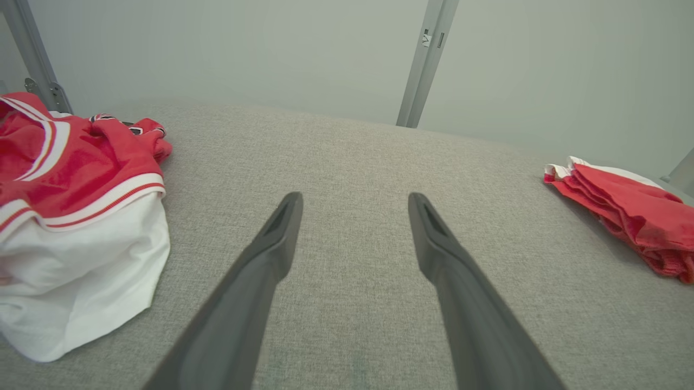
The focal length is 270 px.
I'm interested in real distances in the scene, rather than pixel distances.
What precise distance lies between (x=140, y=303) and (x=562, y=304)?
1.002 ft

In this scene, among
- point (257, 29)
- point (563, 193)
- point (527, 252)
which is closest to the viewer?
point (527, 252)

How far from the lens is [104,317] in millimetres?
148

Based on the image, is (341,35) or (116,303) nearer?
(116,303)

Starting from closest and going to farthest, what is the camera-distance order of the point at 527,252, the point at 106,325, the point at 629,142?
the point at 106,325 → the point at 527,252 → the point at 629,142

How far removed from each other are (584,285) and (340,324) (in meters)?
0.217

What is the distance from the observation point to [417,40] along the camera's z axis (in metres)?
0.653

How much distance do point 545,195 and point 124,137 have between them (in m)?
0.456

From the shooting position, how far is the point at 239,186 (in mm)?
258

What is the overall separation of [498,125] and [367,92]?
16.25 inches

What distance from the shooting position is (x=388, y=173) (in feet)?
1.023

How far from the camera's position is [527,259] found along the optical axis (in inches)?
9.30

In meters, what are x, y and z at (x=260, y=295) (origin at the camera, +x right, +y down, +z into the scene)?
(-0.023, 0.029, 0.070)

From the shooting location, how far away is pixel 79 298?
14.9 cm

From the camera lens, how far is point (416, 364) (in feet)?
0.532

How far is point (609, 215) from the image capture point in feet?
0.884

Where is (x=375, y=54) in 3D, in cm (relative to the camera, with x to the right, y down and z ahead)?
(7.2, -33.2, 67.2)

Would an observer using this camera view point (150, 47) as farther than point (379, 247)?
Yes

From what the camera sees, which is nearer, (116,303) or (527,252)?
(116,303)

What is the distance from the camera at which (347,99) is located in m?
0.741

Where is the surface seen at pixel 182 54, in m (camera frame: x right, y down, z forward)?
(-0.426, -0.339, 0.671)

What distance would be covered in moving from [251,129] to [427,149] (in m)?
0.250

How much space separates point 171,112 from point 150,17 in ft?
1.466
